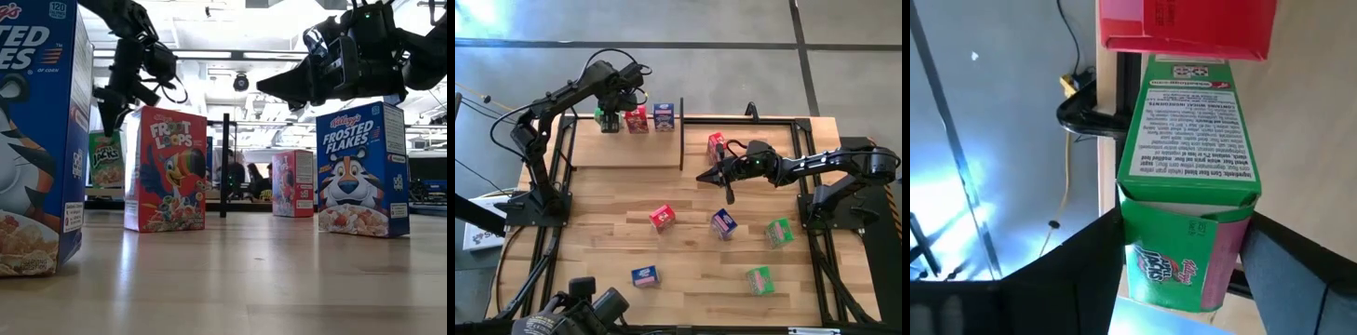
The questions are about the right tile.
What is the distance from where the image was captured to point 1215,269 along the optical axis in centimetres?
9.9

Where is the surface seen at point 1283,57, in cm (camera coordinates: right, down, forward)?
(8.8, -6.5, 17.0)

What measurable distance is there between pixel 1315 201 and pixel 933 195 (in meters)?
2.428

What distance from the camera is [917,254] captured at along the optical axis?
268.6 cm

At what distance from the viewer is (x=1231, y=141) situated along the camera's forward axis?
94 millimetres

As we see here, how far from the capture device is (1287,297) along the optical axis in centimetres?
7.0

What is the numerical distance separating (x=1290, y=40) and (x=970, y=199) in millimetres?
2176

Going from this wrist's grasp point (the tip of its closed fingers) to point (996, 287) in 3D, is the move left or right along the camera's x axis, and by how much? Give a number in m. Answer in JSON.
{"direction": "left", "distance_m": 0.035}

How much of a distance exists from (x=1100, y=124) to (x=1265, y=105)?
12.9cm

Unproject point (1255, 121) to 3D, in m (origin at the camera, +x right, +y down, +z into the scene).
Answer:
(0.082, -0.031, 0.197)

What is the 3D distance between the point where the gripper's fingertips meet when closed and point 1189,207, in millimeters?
24

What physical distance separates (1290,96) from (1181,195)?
0.138 meters

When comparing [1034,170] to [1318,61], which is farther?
[1034,170]

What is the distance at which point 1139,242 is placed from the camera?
0.098 metres

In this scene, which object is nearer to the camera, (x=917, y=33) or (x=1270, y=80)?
(x=1270, y=80)

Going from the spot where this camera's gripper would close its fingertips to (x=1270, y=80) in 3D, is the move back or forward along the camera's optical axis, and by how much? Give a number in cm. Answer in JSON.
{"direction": "forward", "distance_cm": 7.1}

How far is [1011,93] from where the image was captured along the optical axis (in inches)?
55.75

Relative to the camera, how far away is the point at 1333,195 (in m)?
0.203

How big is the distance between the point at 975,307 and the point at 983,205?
7.164ft

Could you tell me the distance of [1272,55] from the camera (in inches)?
6.74

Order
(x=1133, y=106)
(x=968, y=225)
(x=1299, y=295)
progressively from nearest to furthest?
(x=1299, y=295) < (x=1133, y=106) < (x=968, y=225)

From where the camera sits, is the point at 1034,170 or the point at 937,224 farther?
the point at 937,224

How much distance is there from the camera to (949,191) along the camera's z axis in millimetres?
2038

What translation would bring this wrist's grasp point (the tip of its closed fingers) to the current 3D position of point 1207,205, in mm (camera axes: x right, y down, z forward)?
(2, -9, -23)

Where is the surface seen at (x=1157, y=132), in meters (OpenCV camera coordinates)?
(0.008, -0.012, 0.101)

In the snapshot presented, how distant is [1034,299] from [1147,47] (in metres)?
0.065

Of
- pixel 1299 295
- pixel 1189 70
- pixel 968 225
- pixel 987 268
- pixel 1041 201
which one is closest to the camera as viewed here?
pixel 1299 295
